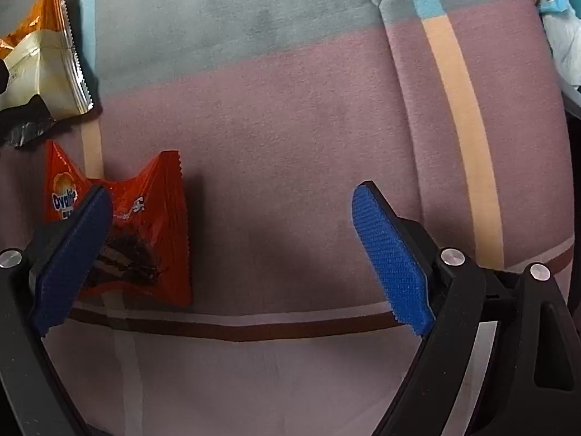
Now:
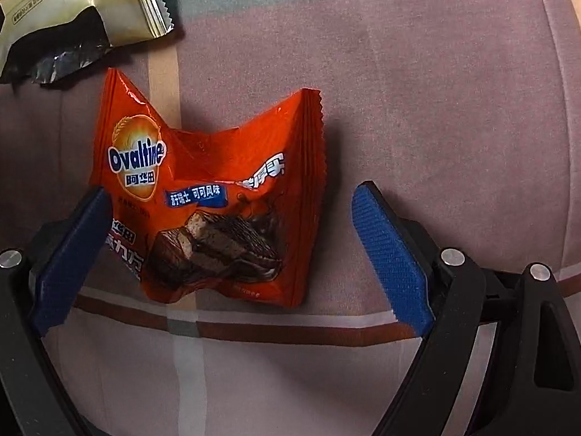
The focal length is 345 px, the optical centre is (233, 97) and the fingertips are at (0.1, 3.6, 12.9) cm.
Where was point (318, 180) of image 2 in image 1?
[180, 215]
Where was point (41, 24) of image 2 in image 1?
[9, 104]
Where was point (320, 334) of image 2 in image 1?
[209, 330]
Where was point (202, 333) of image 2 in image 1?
[132, 328]
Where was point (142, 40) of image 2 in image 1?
[75, 115]
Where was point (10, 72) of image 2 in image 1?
out of view
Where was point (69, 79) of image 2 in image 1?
[32, 143]
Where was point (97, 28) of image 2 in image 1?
[43, 109]
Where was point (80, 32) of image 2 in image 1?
[34, 111]
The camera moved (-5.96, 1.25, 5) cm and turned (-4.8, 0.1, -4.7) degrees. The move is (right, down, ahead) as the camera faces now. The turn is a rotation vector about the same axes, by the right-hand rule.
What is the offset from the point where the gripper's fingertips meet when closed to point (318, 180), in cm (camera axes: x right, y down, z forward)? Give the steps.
Same point in image 1: (180, 215)
Lens distortion: small
Without the rotation = (180, 215) rotated by (4.8, -0.1, 4.7) degrees = (173, 179)
Shift in x = 173 - 318 = -145 px
Pixels from centre = 173 - 233 = -60 px
Depth = (focal length * move right - pixels from centre * move ahead) / shift = (345 * (-5.96) - (-60) * 5) / (-145) = (-2056.2 - (-300)) / (-145) = -1756.2 / (-145) = 12.1 cm
Right of the camera = (x - centre x) * depth / focal length = (318 - 233) * 12.1 / 345 = 3.0 cm
Down from the camera = (y - centre y) * depth / focal length = (180 - 97) * 12.1 / 345 = 2.9 cm
From the fingertips = (right, down, depth) - fingertips = (3.0, 2.9, 12.1) - (0.1, 3.6, 12.9) = (2.9, -0.7, -0.8) cm
Would the fingertips close on that exact spot? maybe
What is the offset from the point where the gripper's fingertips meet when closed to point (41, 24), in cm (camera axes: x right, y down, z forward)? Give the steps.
Same point in image 1: (9, 104)
Lens distortion: too large to triangulate
Depth by eye ~ 15.4 cm
Right of the camera ~ -9.8 cm
Down from the camera ~ -3.7 cm
From the fingertips = (right, down, depth) - fingertips = (-9.8, -3.7, 15.4) - (0.1, 3.6, 12.9) = (-9.9, -7.3, 2.5) cm
Would the fingertips close on that exact spot? no
